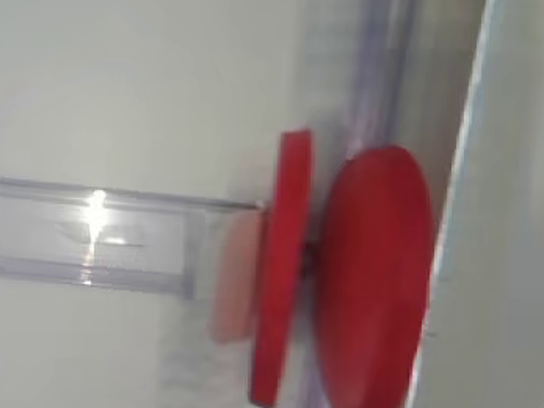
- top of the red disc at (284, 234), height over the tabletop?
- 8.6 cm
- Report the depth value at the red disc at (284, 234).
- 18.3 cm
